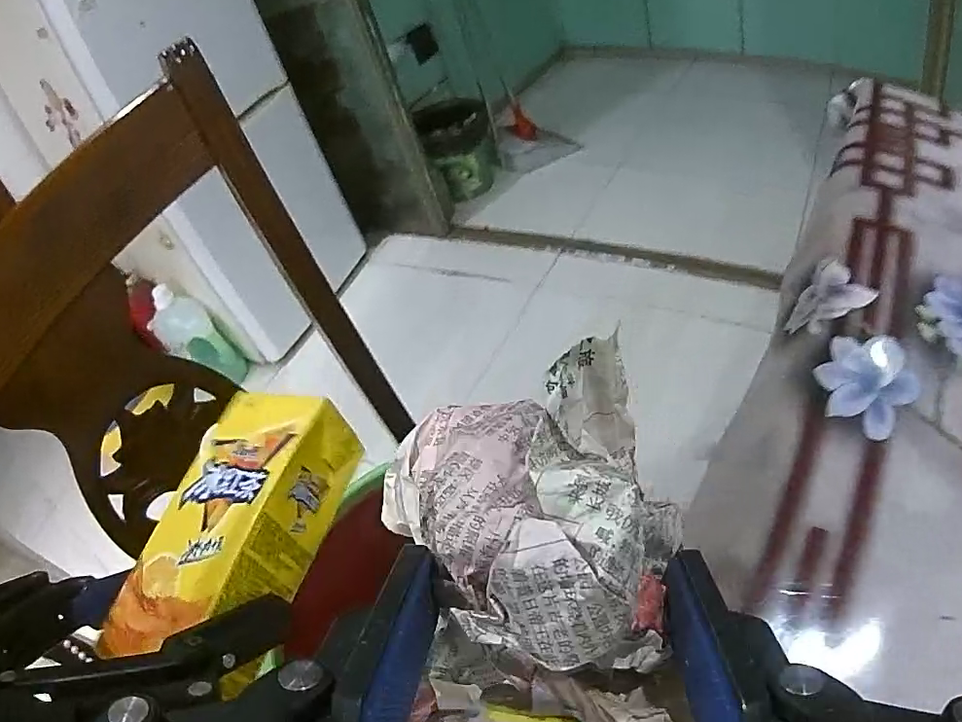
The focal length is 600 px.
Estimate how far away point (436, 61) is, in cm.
174.0
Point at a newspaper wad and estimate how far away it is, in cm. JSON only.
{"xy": [525, 498], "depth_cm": 10.8}
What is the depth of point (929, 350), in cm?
27.9
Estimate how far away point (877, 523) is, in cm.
23.3
